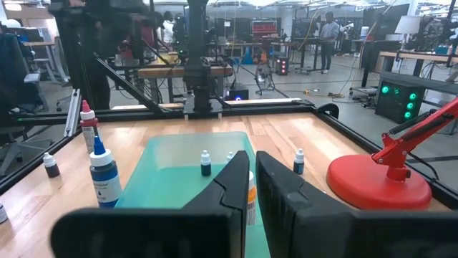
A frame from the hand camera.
Q1. Suppose you trimmed away the left half of the picture. Would most of the red-capped bottle seen at column 89, row 121 remain?
A1. no

Q2. Rotating the picture 90 degrees counterclockwise, which would sit farther right, the tall blue bottle seen at column 104, row 168 or the red-capped bottle seen at column 89, row 121?
A2. the tall blue bottle

Q3. For a grab at the centre of this view, which way would the grab be too far relative to the tall blue bottle seen at column 104, row 168, left or right?
A3. right

Q4. Sweeping left in the camera image, does the gripper travel away from or toward the tall blue bottle seen at column 104, row 168?
A4. toward

